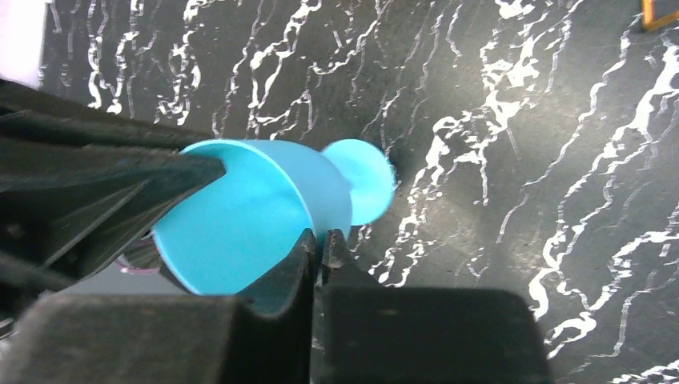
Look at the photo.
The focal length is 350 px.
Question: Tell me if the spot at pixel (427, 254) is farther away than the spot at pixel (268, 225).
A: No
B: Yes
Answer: B

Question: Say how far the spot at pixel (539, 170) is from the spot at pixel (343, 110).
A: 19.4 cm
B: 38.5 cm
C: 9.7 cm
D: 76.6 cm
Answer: A

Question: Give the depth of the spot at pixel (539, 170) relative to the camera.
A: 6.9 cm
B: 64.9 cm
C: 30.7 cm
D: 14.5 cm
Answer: C

